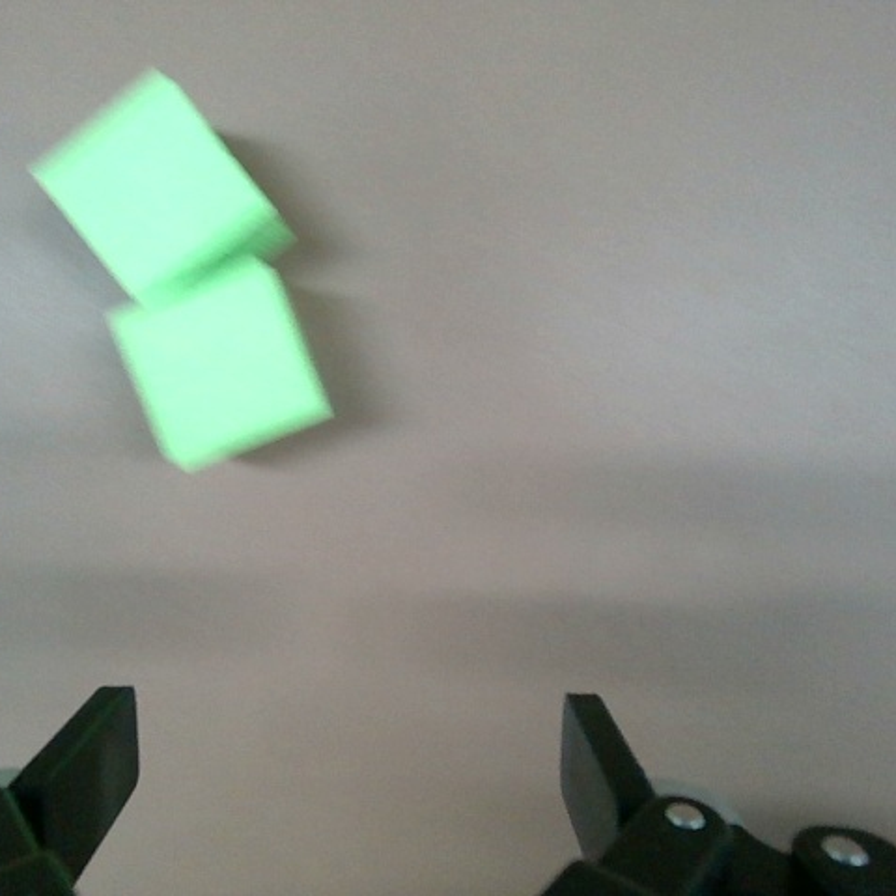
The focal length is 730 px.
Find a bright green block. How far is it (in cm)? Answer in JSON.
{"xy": [217, 363], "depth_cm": 27.4}
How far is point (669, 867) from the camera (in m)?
0.094
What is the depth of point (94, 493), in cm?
33.3
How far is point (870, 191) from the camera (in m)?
0.324
